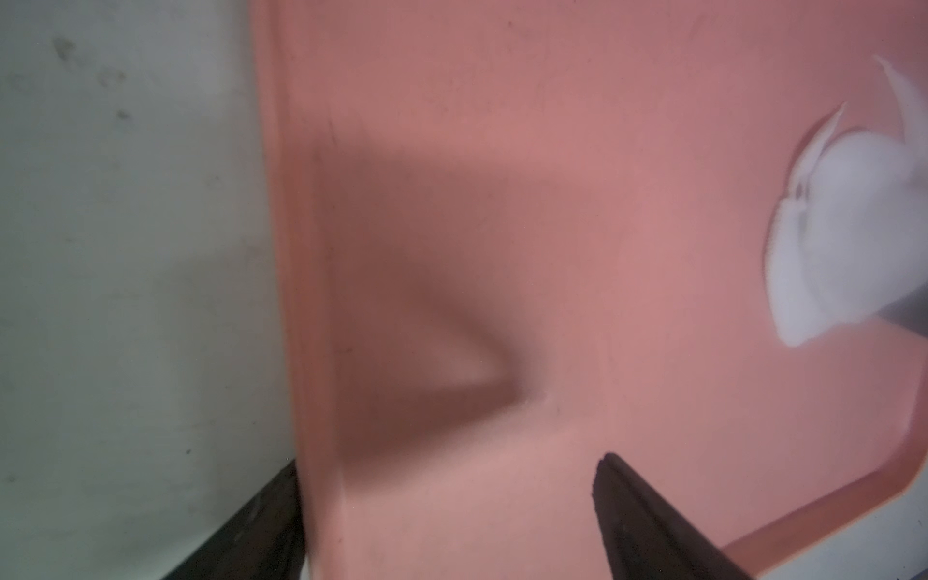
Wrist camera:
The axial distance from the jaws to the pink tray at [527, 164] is 5 cm.
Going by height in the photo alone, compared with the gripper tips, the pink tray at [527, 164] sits higher.
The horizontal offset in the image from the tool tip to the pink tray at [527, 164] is 2 cm right.
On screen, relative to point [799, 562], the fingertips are higher.
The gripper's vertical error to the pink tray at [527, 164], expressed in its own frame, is 7 cm up.
